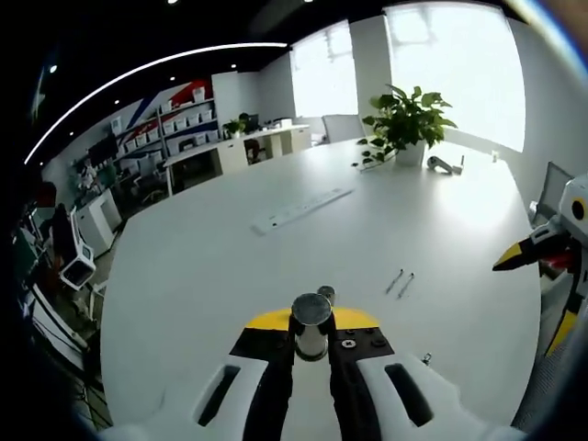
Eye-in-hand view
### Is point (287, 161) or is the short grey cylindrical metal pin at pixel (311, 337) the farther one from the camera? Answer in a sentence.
Comparing the short grey cylindrical metal pin at pixel (311, 337) and point (287, 161), the more distant object is point (287, 161).

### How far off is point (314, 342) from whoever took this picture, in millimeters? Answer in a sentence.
From the lens, point (314, 342) is about 94 mm away.

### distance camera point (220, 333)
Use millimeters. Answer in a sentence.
Relative to the camera, point (220, 333) sits at a depth of 215 mm.

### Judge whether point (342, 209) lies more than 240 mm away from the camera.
yes

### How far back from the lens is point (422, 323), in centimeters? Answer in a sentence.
From the lens, point (422, 323) is about 19.6 cm away.

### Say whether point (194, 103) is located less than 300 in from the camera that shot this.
yes

